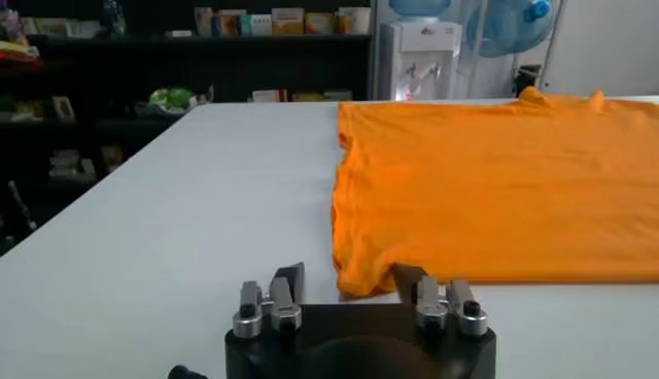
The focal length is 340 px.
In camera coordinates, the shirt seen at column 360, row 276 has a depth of 0.21 meters.
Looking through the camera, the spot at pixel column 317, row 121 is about 0.49 meters away.
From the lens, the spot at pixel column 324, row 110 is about 0.53 meters away.
